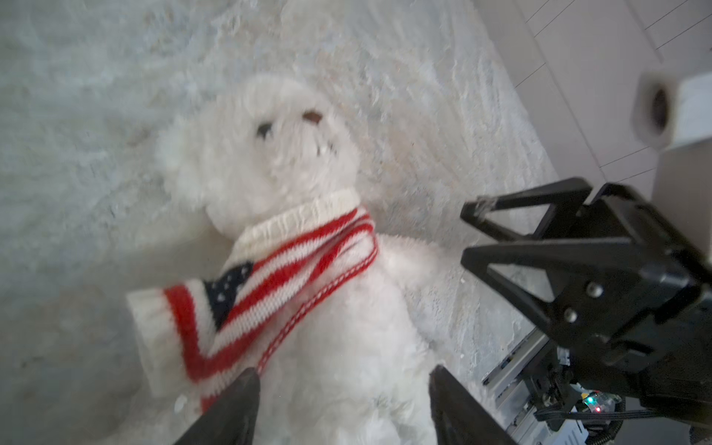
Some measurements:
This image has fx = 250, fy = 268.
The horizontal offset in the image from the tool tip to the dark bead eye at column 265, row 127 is 4.4 cm to the left.
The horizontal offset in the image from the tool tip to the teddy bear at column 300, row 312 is 2.2 cm to the left.
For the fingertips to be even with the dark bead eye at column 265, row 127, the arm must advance 9.8 cm.
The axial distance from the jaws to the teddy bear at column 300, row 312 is 4.2 cm.
